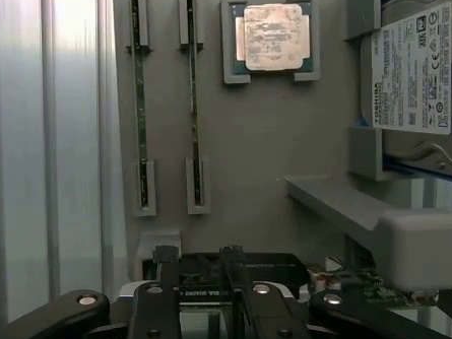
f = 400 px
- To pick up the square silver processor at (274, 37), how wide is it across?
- It's about 4.8 cm across.
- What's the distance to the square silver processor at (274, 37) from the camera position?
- Depth: 26.3 cm.
